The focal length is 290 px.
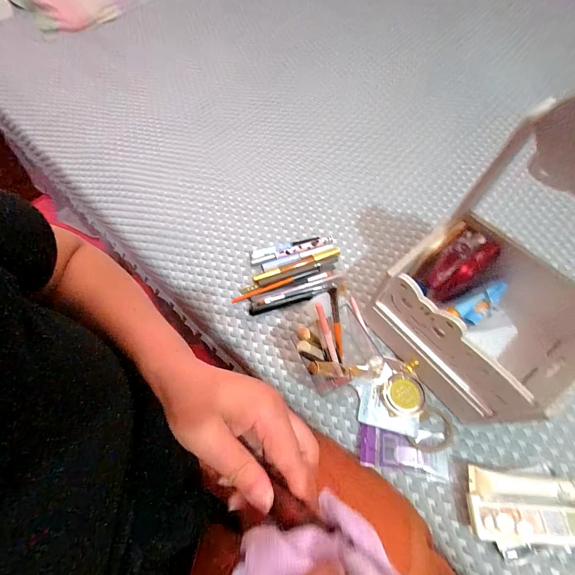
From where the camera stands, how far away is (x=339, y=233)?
0.478 m

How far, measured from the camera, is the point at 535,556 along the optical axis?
28.6 centimetres

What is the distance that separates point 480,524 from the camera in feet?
0.953

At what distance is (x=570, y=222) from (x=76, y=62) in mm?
1406

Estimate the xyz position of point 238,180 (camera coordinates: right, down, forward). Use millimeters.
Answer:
(-93, -204, 553)

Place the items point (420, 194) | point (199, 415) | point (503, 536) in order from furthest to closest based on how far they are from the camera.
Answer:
point (420, 194)
point (503, 536)
point (199, 415)

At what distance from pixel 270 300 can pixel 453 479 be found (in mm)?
303

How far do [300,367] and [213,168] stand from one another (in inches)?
16.66

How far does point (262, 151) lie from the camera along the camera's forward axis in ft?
1.931

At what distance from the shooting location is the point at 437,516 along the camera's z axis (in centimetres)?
31.5

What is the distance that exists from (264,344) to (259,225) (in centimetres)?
20.4

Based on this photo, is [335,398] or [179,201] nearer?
[335,398]

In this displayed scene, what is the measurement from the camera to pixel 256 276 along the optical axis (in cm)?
44.4

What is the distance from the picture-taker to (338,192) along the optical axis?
0.519 meters

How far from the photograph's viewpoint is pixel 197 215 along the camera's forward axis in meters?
0.508

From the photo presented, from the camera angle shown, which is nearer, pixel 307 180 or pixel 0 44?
pixel 307 180

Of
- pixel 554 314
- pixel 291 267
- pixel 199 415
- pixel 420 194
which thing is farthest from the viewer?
pixel 420 194

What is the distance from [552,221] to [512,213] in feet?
0.203

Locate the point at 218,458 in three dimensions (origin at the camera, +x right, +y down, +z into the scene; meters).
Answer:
(-0.047, 0.117, 0.198)

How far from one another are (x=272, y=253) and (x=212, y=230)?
124 mm

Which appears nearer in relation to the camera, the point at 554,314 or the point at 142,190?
the point at 554,314

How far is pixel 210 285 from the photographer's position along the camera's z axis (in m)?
0.461

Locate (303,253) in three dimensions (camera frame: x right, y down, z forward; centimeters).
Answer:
(2.5, -5.4, 45.1)
